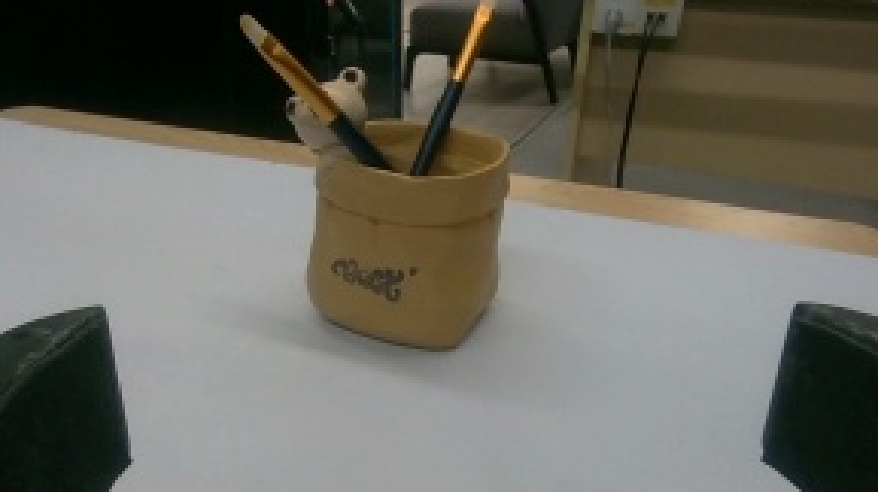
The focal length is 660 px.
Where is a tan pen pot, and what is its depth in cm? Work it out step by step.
Location: (405, 265)
Opposite edges: (317, 224), (495, 244)
Apparent size = √((495 - 317)² + (244 - 224)²) = 179 px
Real size ≈ 7.3 cm
Distance from the camera = focal length × real size / apparent size = 660 × 7.3 / 179 = 26.9 cm
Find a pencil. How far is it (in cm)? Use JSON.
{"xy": [296, 77], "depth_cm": 21.8}
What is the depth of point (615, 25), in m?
1.38
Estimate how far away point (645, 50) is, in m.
1.38
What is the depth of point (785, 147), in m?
1.36
